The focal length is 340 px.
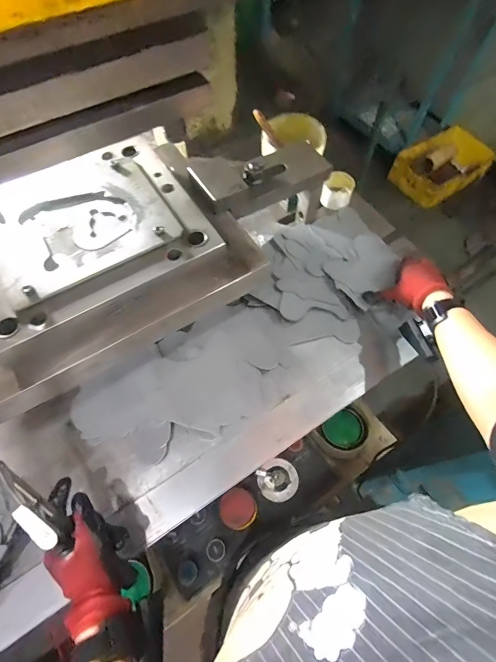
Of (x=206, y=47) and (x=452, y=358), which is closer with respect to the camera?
(x=452, y=358)

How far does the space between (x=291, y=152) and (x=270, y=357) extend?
409 mm

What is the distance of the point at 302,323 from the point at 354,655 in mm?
472

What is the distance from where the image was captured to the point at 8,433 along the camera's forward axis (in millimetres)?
539

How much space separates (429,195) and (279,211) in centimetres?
167.5

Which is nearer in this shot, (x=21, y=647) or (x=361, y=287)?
(x=361, y=287)

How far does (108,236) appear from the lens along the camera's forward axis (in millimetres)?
481

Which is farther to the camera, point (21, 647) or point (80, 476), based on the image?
point (21, 647)

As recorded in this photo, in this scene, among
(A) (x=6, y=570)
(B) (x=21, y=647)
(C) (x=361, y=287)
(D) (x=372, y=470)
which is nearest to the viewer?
(A) (x=6, y=570)

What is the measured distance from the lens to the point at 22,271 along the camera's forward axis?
45.2 cm

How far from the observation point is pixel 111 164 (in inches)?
21.40

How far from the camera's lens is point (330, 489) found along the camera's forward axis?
22.84 inches

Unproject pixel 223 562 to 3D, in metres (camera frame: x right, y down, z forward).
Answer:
(-0.038, 0.359, 0.535)

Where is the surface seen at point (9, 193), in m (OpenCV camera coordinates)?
(-0.368, -0.213, 0.533)

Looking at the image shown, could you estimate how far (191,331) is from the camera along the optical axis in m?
0.610

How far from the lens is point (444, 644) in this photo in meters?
0.185

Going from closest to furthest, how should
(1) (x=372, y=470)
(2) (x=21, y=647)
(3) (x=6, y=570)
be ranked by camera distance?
(3) (x=6, y=570)
(2) (x=21, y=647)
(1) (x=372, y=470)

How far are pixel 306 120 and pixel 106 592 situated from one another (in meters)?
0.881

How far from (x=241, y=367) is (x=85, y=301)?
266 millimetres

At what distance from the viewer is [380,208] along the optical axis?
7.885 ft

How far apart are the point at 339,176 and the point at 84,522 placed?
0.782 m

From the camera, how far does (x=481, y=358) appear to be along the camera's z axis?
0.437 metres

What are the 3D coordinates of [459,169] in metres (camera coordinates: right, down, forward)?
(1.296, -0.992, 2.115)
